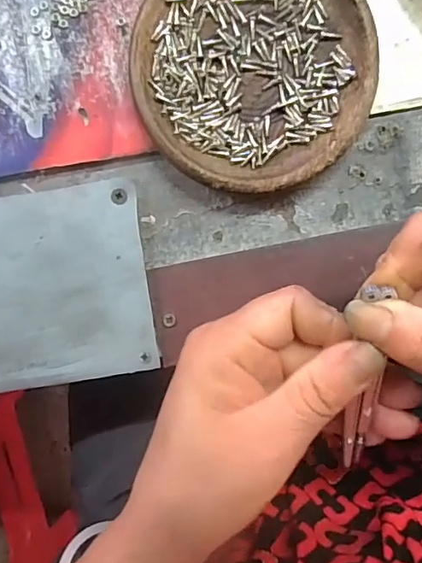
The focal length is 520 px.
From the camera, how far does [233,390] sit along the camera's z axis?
7.82 inches

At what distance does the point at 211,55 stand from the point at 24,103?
0.309 feet

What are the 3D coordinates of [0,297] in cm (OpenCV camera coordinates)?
(-10.1, 0.8, 26.4)

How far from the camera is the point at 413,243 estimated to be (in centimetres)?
18.6

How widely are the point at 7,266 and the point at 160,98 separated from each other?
0.11 m

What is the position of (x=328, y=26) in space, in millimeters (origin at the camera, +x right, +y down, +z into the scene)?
(57, -123, 248)

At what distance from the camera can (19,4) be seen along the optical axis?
26.0 cm

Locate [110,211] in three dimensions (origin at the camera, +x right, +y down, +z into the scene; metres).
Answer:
(-0.048, -0.034, 0.260)

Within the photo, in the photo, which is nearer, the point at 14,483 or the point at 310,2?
the point at 310,2

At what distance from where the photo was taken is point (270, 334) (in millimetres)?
204

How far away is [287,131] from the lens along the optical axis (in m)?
0.25

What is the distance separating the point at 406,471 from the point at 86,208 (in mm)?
229

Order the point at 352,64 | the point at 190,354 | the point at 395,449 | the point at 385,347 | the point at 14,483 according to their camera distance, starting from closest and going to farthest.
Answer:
the point at 385,347, the point at 190,354, the point at 352,64, the point at 395,449, the point at 14,483

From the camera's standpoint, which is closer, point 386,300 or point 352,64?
point 386,300

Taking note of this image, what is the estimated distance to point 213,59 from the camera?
251mm

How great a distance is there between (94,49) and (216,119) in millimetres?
69

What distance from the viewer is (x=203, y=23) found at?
249 mm

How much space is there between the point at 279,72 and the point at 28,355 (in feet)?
0.61

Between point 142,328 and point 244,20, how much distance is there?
157mm

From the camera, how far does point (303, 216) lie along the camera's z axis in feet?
0.87

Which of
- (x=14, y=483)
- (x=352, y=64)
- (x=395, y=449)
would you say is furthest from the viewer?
(x=14, y=483)

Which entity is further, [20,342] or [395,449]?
[395,449]

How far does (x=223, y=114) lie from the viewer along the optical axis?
0.25 metres
